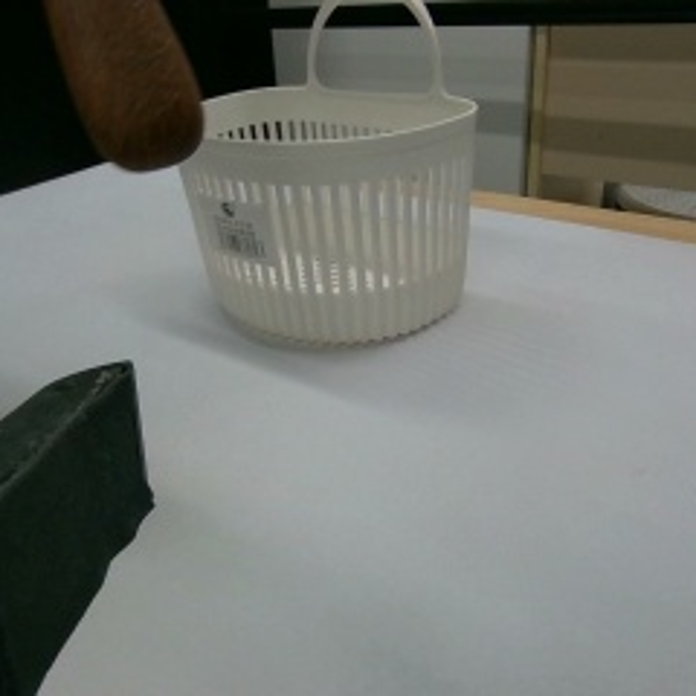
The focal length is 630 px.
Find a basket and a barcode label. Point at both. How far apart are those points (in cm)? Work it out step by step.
Basket: pixel (329, 169), depth ≈ 25.9 cm
Barcode label: pixel (242, 239), depth ≈ 29.1 cm
Gap in the image plane ≈ 4.8 cm
Depth gap = 29.1 − 25.9 = 3.2 cm
Total distance = √(gap in the image plane² + depth gap²) = √(4.8² + 3.2²) = 5.8 cm
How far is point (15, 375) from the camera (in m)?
0.308
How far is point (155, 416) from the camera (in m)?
0.271
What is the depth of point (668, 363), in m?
0.279
